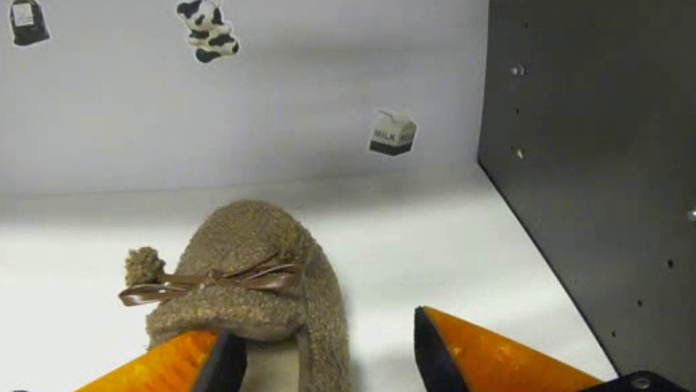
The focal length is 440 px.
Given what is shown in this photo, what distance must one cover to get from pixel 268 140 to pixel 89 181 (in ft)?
0.57

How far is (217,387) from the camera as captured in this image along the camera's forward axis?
0.11 m

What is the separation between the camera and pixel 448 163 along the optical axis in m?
0.37

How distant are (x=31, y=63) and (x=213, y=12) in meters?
0.16

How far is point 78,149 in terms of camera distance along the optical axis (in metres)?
0.31

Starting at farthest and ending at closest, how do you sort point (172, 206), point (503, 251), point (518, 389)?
point (172, 206), point (503, 251), point (518, 389)

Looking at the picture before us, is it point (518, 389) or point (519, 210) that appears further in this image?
point (519, 210)

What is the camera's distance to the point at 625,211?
170 mm

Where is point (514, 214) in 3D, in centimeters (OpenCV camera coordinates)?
(12.5, 2.0, 30.6)

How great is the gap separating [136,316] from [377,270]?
157 mm

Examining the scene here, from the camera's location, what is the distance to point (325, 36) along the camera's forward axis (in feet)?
0.90

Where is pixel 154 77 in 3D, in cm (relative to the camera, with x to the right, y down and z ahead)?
(-14.1, -9.4, 27.7)

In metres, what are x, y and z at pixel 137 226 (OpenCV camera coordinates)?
(-0.166, 0.034, 0.313)

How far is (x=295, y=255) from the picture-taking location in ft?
0.59

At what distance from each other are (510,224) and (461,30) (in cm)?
16.5

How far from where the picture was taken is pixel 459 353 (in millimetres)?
120

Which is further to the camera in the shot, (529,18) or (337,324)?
(529,18)

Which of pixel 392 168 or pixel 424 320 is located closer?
pixel 424 320

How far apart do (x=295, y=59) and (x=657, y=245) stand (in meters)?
0.26

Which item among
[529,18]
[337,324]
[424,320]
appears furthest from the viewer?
[529,18]

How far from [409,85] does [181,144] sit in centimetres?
18.7

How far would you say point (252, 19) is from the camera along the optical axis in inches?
10.16

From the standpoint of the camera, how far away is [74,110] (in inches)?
11.17
